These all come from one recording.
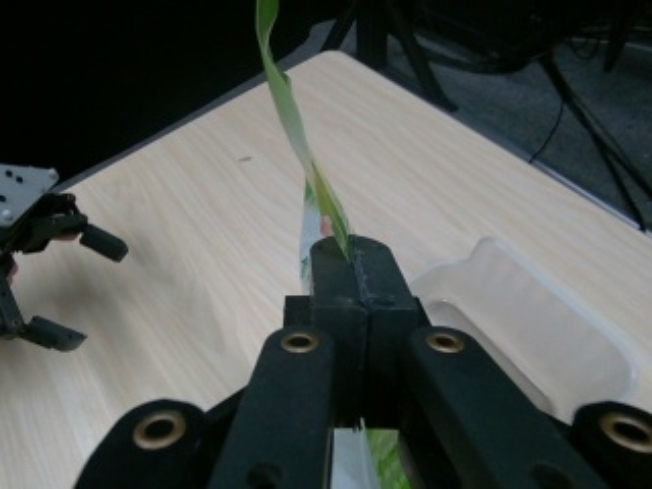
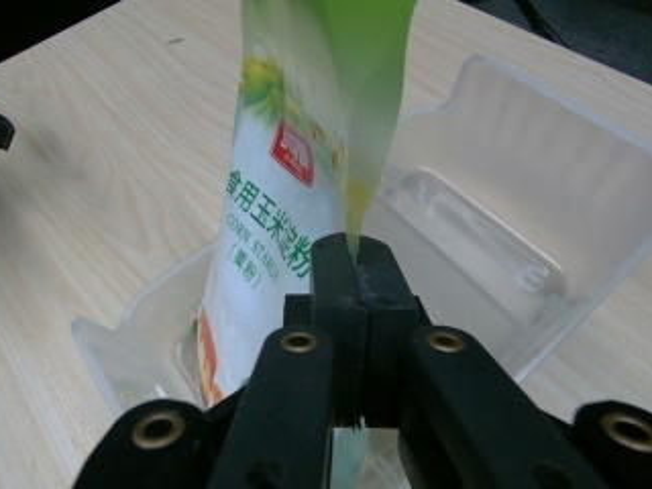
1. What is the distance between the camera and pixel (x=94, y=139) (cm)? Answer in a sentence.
It's about 34.9 cm away.
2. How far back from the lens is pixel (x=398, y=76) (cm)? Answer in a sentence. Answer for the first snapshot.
I'd say 154.7 cm.
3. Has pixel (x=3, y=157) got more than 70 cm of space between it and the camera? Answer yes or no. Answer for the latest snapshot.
No
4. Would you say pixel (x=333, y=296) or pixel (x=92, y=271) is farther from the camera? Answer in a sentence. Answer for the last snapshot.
I'd go with pixel (x=92, y=271).
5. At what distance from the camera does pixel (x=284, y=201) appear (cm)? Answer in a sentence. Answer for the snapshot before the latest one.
Its depth is about 46.2 cm.
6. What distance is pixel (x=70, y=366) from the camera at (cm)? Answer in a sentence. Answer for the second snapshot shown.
It's 25.2 cm away.
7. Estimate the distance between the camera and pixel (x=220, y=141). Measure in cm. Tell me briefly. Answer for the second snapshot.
Roughly 33.8 cm.
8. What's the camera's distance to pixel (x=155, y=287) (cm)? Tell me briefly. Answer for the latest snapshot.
Roughly 21.8 cm.
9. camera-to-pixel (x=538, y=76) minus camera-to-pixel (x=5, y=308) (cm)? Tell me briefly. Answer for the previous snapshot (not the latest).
About 117.1 cm.
